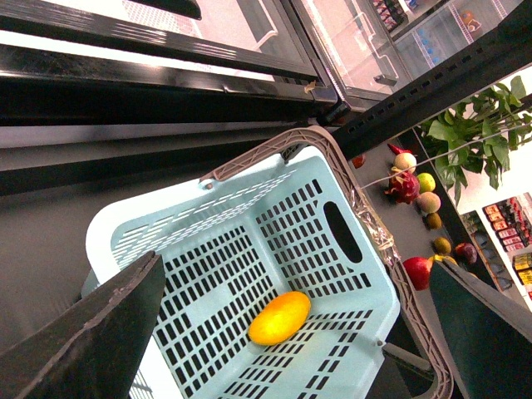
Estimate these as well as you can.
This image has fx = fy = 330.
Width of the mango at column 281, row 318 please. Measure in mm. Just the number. 63
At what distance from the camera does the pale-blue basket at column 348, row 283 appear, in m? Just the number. 0.548
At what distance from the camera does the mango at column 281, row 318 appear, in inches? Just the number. 20.4
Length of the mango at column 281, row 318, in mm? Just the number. 116
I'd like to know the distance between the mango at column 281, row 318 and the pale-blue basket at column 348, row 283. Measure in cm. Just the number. 12.6
